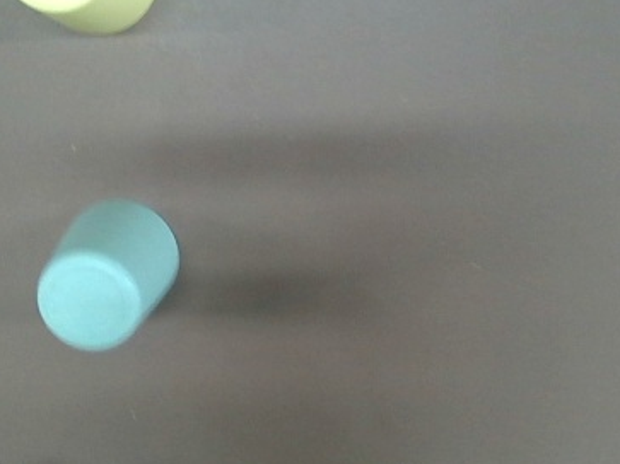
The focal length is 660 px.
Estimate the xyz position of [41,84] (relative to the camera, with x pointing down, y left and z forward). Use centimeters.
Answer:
(-8.9, 16.1, 38.6)

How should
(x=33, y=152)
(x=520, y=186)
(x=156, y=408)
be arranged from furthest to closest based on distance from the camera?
(x=156, y=408) → (x=520, y=186) → (x=33, y=152)

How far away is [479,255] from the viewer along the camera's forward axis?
43.3cm

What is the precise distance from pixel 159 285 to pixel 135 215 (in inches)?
1.88

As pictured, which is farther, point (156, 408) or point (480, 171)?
point (156, 408)

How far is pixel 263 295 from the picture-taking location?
43.2 centimetres

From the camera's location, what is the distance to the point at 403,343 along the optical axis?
447 mm

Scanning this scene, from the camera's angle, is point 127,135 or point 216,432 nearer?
point 127,135

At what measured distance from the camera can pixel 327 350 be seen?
17.53 inches

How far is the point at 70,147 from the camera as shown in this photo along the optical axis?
397mm

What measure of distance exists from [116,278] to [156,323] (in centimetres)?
10.2

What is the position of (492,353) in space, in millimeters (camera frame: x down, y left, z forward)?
(82, -121, 453)

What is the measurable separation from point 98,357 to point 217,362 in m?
0.081

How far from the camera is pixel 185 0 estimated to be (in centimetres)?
37.9

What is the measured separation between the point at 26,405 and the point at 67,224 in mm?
138

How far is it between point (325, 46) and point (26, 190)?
20.5 centimetres

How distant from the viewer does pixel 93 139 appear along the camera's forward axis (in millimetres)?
397

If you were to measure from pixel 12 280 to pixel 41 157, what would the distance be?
8.6 centimetres

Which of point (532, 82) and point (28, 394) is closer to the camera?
point (532, 82)

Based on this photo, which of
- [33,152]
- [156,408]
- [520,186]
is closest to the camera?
[33,152]

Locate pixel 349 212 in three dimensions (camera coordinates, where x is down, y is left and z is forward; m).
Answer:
(-0.012, -0.024, 0.420)

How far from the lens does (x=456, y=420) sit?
465 millimetres

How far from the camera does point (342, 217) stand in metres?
0.421
